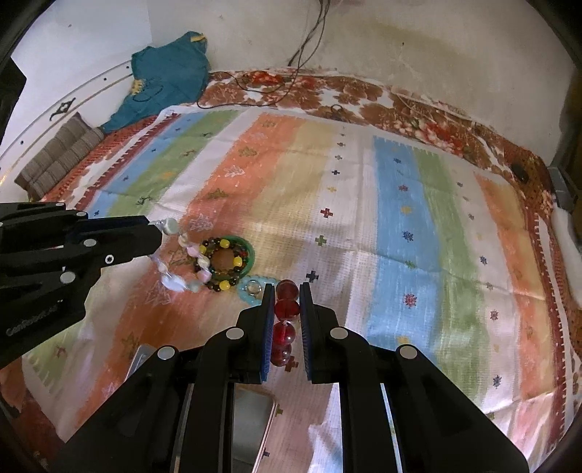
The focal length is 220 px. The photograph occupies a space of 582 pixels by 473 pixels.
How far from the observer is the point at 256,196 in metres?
0.372

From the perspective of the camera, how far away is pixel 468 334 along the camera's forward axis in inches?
9.00

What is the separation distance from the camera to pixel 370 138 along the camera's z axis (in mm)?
520

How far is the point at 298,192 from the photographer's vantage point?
37.7cm

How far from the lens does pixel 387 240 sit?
1.061 ft

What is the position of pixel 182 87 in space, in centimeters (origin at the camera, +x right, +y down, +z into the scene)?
(-41.4, -57.6, 63.8)

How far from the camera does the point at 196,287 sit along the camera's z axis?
27.4 cm

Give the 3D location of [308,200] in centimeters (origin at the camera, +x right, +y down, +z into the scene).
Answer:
(3.0, -6.2, 36.5)

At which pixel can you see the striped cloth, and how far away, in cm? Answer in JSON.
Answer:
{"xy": [399, 226], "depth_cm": 34.2}

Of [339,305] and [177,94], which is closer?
[339,305]

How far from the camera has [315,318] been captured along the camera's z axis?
8.9 cm

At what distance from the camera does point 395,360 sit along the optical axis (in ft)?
0.206

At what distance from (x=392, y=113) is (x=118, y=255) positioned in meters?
0.784

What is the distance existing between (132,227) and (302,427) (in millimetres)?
238

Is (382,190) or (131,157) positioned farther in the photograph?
(131,157)

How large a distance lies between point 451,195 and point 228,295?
1.636ft

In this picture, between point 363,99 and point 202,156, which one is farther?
point 363,99

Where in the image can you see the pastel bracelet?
[182, 262]

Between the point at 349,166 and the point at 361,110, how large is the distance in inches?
13.02
